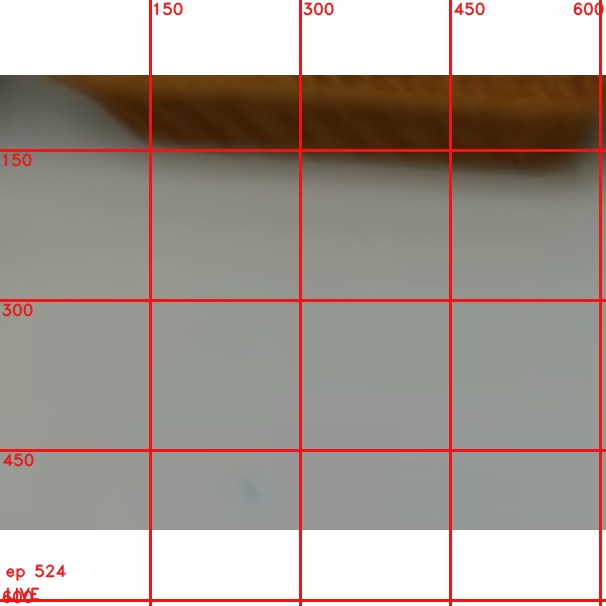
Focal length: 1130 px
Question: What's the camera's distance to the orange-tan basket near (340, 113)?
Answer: approx. 53.7 cm

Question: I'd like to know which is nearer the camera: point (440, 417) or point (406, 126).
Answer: point (440, 417)

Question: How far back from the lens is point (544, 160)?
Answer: approx. 54.8 cm

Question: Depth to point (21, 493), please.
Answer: approx. 46.7 cm

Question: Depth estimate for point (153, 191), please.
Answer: approx. 58.2 cm

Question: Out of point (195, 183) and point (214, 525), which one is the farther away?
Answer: point (195, 183)

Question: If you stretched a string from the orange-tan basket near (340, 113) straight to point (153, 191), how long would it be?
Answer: approx. 10.9 cm

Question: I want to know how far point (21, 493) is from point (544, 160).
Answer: approx. 28.3 cm

